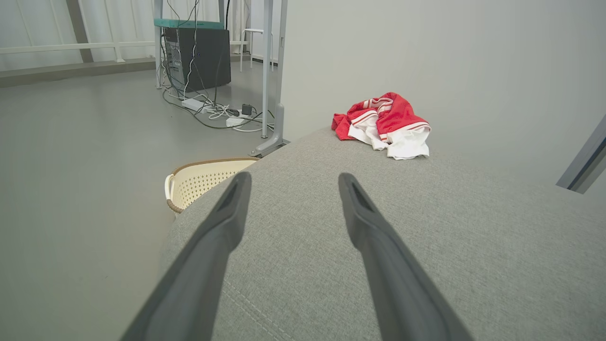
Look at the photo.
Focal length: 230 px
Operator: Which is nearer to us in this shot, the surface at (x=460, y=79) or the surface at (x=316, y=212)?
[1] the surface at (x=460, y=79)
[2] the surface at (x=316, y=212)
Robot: 2
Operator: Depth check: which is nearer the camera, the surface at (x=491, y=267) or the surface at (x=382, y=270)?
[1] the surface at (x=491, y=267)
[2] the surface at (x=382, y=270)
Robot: 2
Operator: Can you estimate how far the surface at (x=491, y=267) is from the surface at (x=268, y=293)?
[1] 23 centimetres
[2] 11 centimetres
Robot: 1
